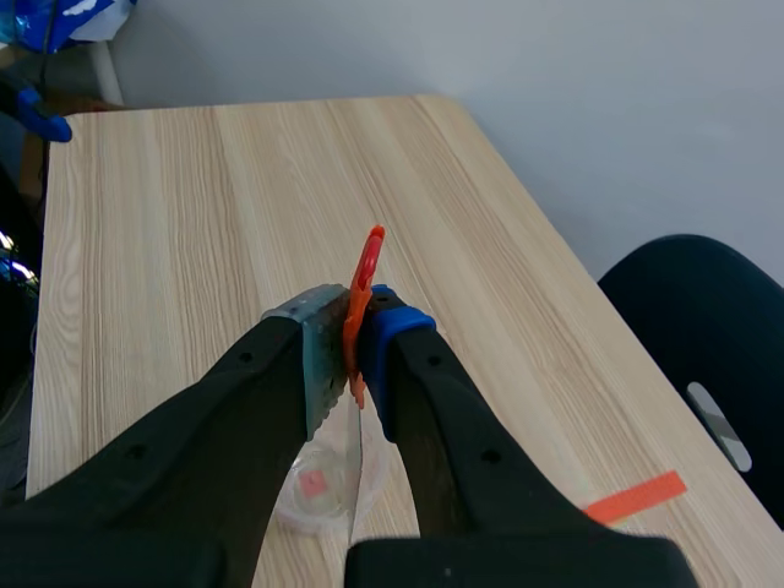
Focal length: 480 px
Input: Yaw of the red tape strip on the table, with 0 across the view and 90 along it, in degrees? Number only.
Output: 19
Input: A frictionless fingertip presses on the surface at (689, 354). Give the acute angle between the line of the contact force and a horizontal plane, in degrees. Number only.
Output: 9
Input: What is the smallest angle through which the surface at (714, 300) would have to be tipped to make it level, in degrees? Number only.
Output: 61
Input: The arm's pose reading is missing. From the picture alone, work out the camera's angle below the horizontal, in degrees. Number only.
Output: 52
